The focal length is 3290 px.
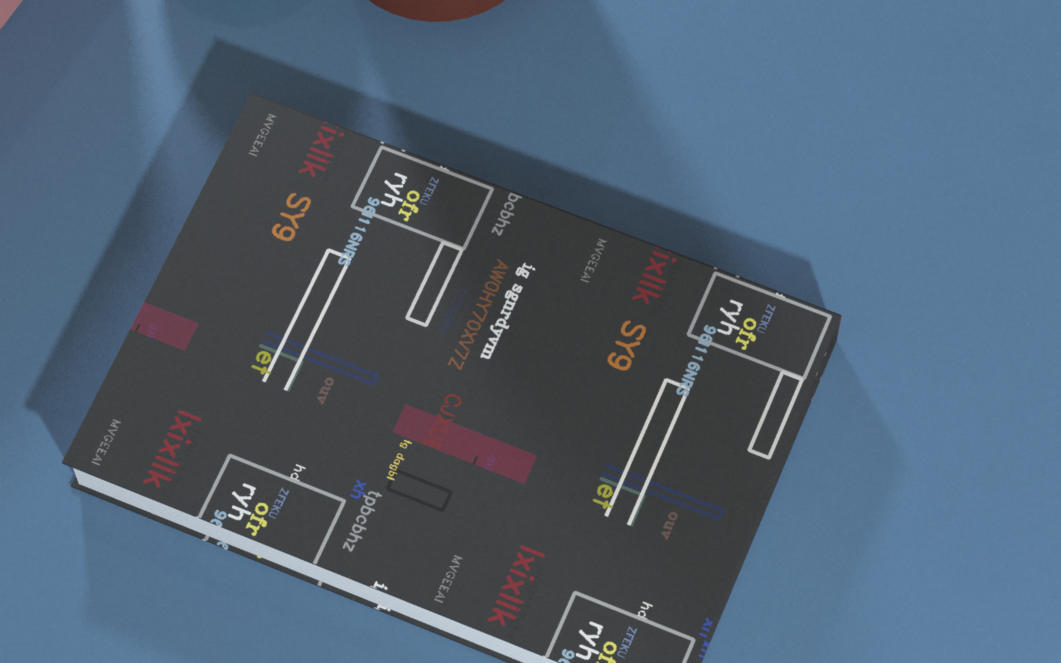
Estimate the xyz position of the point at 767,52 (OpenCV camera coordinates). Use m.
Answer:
(0.074, -0.088, 1.033)

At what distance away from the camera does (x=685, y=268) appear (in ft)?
3.221

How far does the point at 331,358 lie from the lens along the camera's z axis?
38.22 inches

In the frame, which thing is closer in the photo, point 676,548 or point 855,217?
point 676,548

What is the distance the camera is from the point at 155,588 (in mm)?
964

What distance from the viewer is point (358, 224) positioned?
0.988 meters

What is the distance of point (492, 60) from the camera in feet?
3.389

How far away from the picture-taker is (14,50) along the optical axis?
1.036 meters

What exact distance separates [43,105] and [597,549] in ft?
0.760

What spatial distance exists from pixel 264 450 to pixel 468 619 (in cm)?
7.9

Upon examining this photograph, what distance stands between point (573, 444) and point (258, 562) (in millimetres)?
99

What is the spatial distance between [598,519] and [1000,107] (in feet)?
0.631

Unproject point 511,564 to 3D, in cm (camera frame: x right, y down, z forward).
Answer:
(-0.6, 6.7, 94.5)

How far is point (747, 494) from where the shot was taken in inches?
37.51

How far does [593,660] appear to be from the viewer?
93.3 centimetres
